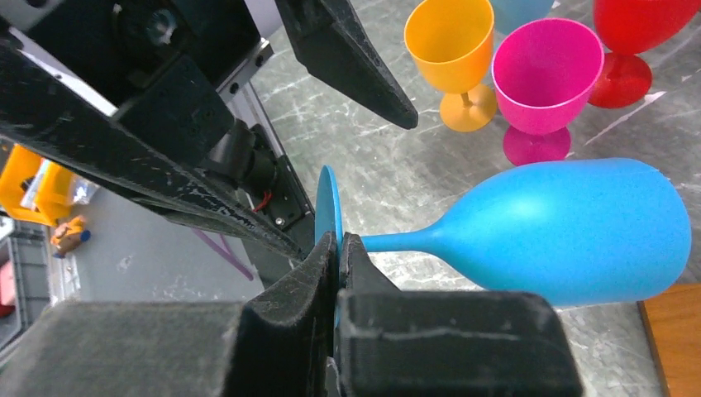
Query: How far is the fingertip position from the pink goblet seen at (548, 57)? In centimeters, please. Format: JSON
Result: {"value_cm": 29.8}
